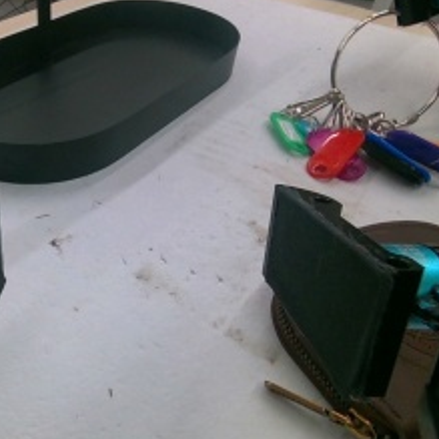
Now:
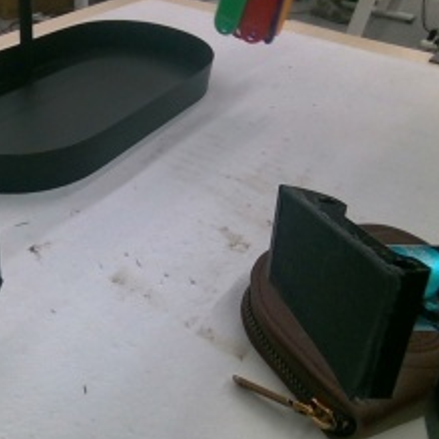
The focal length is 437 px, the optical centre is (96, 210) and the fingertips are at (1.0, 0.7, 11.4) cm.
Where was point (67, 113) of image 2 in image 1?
[86, 98]
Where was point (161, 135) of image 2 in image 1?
[185, 121]
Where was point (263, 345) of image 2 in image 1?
[297, 350]
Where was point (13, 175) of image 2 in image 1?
[31, 165]
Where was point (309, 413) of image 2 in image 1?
[347, 424]
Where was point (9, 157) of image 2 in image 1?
[28, 147]
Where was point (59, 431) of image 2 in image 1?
[84, 436]
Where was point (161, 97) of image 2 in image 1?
[185, 81]
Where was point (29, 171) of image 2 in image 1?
[48, 161]
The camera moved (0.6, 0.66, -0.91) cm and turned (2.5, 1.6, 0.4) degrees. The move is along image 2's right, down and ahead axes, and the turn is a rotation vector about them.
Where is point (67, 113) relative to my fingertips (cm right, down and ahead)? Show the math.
Same point in image 1: (86, 98)
Lens distortion: small
Without the rotation = (86, 98) rotated by (-2.5, -1.6, -0.4) degrees = (73, 118)
Parallax in x = 73 - 67 = 6 px, too small to triangulate
Depth ≈ 36.6 cm
Right of the camera = (x - centre x) × depth / focal length = (67 - 96) × 36.6 / 437 = -2.4 cm
Down from the camera = (y - centre y) × depth / focal length = (113 - 210) × 36.6 / 437 = -8.1 cm
Offset = (right, down, depth) - fingertips = (-2.4, -8.1, 36.6) - (1.0, 0.7, 11.4) = (-3.4, -8.8, 25.2) cm
Between the fingers? no
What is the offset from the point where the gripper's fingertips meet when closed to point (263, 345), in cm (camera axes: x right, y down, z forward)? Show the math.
Same point in image 1: (297, 350)
Lens distortion: small
Without the rotation = (297, 350) rotated by (-2.5, -1.6, -0.4) degrees = (286, 368)
Parallax in x = 286 - 263 = 23 px
Pixels from centre = 286 - 96 = 190 px
Depth = (focal length × move right - pixels from centre × move ahead) / parallax = (437 × 0.6 - 190 × (-0.91)) / 23 = (262.2 - (-172.9)) / 23 = 435.1 / 23 = 18.9 cm
Right of the camera = (x - centre x) × depth / focal length = (263 - 96) × 18.9 / 437 = 7.2 cm
Down from the camera = (y - centre y) × depth / focal length = (345 - 210) × 18.9 / 437 = 5.8 cm
Offset = (right, down, depth) - fingertips = (7.2, 5.8, 18.9) - (1.0, 0.7, 11.4) = (6.2, 5.1, 7.5) cm
Between the fingers? no
